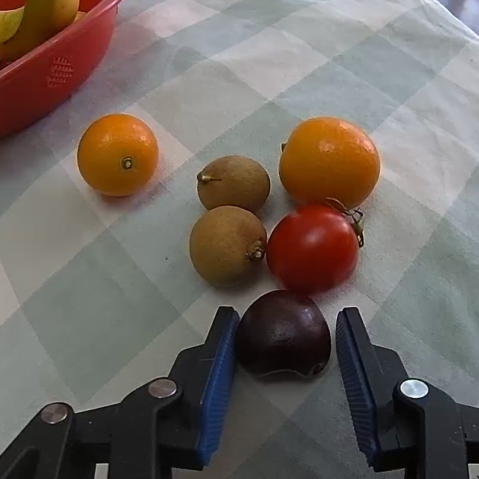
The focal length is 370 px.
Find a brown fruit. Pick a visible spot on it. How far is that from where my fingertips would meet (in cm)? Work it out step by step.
Where the fingertips would meet: pixel (286, 323), depth ~ 13.1 cm
Brown fruit: pixel (235, 183), depth ~ 13.8 cm
Ahead = object depth - fingertip depth = 13.8 - 13.1 = 0.7 cm
Right of the fingertips ~ -2.0 cm
Down from the fingertips ~ -5.2 cm
Straight-line distance = sqrt(ahead**2 + right**2 + down**2) = sqrt(0.7**2 + (-2.0)**2 + (-5.2)**2) = 5.6 cm
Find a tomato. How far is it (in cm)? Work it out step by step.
Location: (312, 248)
Opposite edges: (274, 275), (354, 224)
Span in the image = sqrt((354 - 274)**2 + (275 - 224)**2) = 95 px
Physical span ~ 3.3 cm
Depth = focal length * physical span / span in the image = 370 * 3.3 / 95 = 12.9 cm
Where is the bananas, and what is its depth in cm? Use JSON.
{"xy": [32, 7], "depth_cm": 12.8}
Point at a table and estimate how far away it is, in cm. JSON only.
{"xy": [447, 96], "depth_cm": 20.7}
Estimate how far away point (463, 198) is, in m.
0.163
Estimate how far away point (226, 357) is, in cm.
9.7
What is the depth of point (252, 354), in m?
0.105
